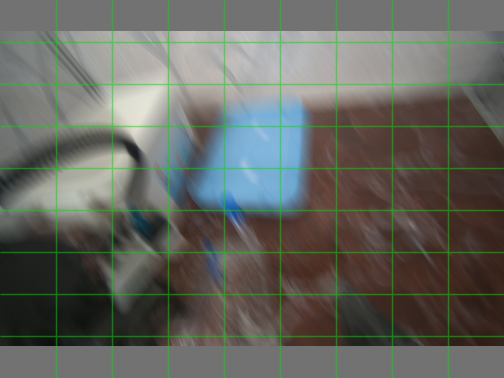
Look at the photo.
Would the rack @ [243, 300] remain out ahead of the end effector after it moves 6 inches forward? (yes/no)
no
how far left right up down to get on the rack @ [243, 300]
0.0 inches to the left, then 7.1 inches down
